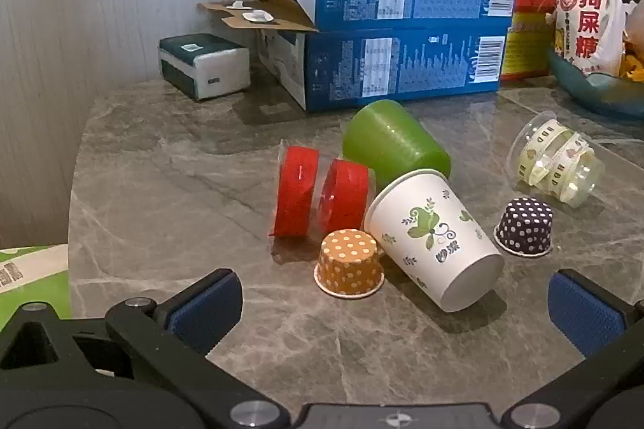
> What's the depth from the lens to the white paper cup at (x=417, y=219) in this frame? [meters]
Looks like 0.298 meters.
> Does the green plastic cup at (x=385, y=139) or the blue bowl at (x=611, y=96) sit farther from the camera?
The blue bowl sits farther back.
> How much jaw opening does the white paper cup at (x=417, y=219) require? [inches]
About 2.2 inches across.
